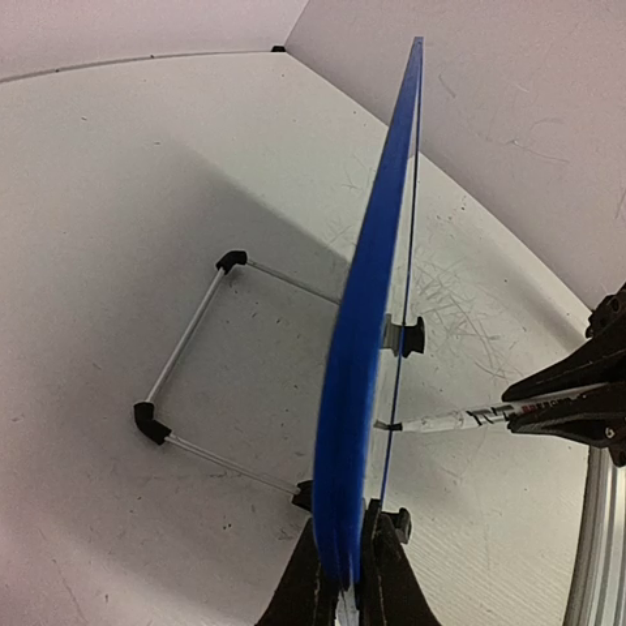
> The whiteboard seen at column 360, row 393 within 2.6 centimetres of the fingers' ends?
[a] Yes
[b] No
[b] No
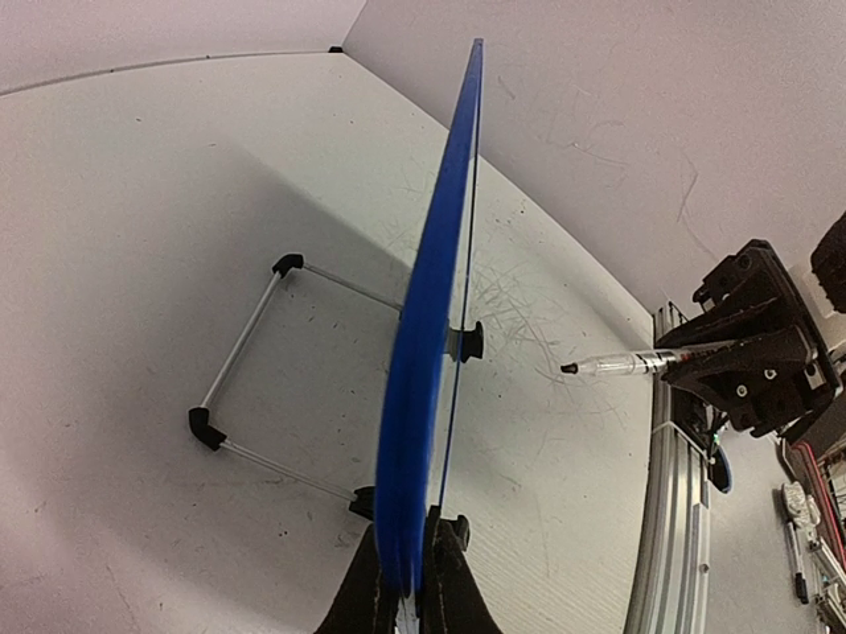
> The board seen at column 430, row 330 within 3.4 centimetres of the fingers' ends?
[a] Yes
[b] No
[b] No
